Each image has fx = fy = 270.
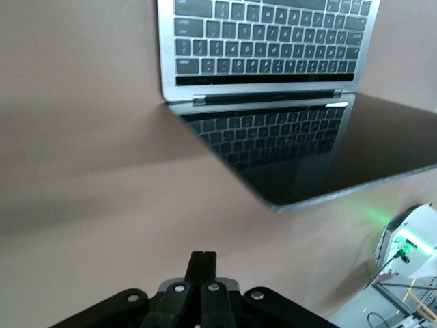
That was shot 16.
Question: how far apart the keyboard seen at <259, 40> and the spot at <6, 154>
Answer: 290mm

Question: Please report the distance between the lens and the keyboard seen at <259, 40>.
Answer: 309mm

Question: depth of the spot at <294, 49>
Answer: 333mm

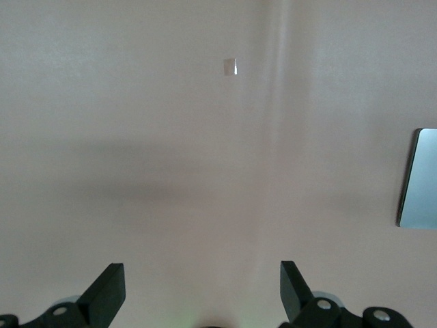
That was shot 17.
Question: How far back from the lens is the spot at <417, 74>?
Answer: 486mm

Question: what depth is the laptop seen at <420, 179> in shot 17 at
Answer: 533mm

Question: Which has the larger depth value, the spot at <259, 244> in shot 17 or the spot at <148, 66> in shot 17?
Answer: the spot at <259, 244> in shot 17

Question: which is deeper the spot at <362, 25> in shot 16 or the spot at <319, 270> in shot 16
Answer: the spot at <319, 270> in shot 16

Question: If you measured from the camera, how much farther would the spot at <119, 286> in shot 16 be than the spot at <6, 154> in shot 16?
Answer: 125mm

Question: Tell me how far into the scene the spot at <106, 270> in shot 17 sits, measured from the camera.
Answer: 143mm

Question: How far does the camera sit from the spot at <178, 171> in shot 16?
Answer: 339mm

